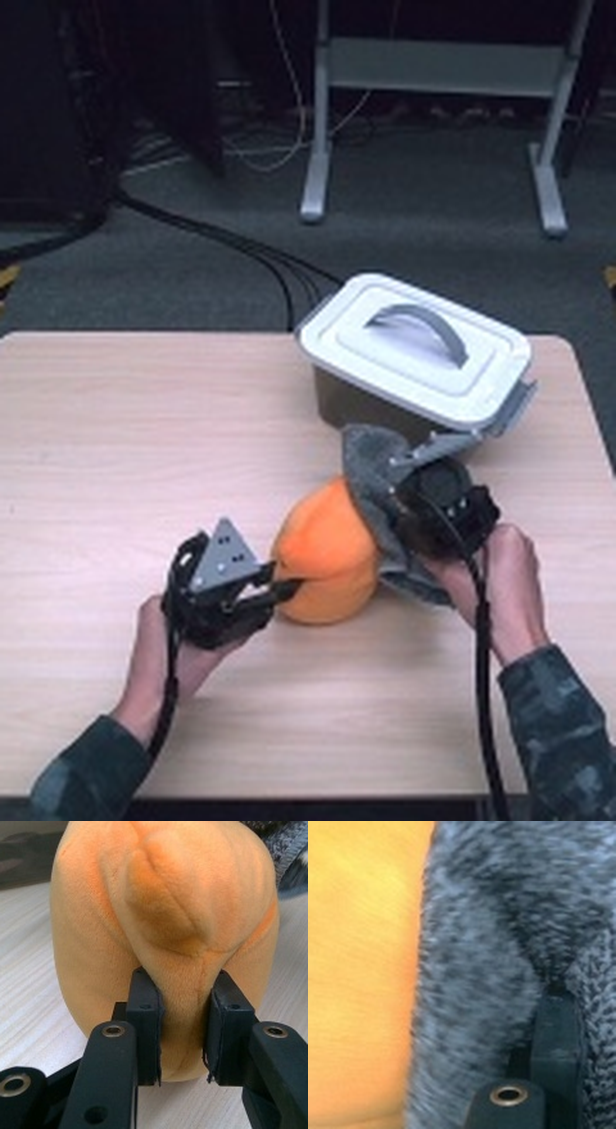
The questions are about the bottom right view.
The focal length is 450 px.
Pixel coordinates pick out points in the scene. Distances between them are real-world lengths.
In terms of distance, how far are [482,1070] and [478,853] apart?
4.3 cm

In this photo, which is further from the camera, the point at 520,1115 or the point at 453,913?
the point at 453,913

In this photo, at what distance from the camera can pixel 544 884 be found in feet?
0.288

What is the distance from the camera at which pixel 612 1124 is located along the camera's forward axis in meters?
0.082

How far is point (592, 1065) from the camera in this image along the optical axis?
0.084 meters

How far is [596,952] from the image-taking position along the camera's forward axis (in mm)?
86

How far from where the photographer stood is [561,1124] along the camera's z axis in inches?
2.81

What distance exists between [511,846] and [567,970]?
0.027 meters

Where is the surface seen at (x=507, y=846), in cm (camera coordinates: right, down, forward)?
(0.9, -2.5, 8.9)

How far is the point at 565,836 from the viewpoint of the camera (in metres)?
0.087

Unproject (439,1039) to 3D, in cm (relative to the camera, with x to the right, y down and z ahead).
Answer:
(-0.4, 1.3, 9.5)

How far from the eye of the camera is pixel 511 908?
0.091 m

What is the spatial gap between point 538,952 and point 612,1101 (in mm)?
33

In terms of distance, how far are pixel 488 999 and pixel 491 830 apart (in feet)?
0.109

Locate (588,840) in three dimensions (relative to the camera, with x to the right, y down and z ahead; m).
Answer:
(0.024, -0.026, 0.086)

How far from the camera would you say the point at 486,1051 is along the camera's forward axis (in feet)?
0.303

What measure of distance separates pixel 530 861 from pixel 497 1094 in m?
0.046

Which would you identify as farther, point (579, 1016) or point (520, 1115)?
point (579, 1016)

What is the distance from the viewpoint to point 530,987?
0.092 meters

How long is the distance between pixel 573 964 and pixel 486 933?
0.72 inches
